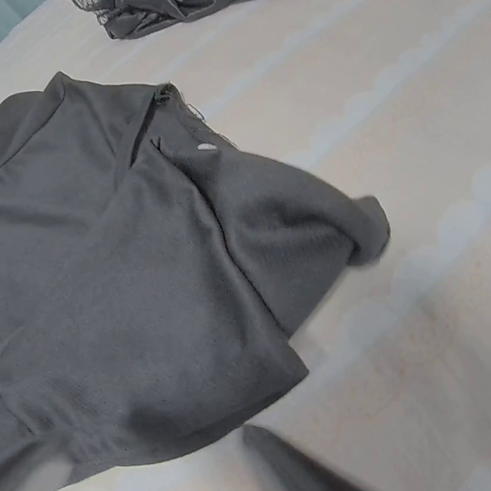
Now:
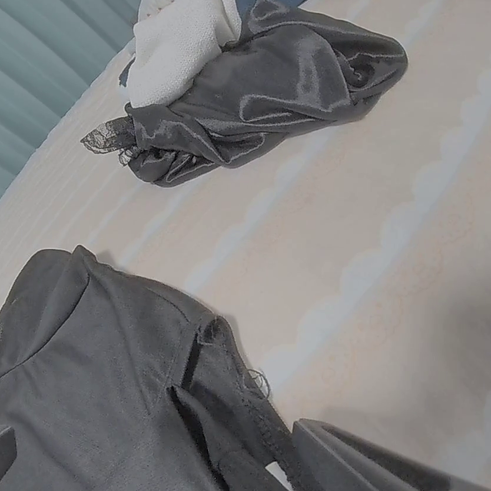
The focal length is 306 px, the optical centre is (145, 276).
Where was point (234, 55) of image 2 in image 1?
out of view
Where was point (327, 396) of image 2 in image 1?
[242, 112]
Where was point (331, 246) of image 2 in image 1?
[250, 50]
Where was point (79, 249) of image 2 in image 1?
[58, 74]
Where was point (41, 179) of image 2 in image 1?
[6, 65]
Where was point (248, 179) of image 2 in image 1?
[200, 27]
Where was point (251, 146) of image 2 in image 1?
[205, 6]
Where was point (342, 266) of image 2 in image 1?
[256, 57]
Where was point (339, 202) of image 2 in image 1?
[259, 31]
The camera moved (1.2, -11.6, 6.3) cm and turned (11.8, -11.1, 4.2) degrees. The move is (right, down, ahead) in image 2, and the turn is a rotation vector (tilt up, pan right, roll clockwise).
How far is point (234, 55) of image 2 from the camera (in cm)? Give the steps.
Same point in image 1: out of view, so can't triangulate
Depth ~ 20.1 cm
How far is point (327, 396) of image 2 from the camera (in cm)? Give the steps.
Same point in image 1: (242, 112)
Lens distortion: too large to triangulate
Depth ~ 10.6 cm
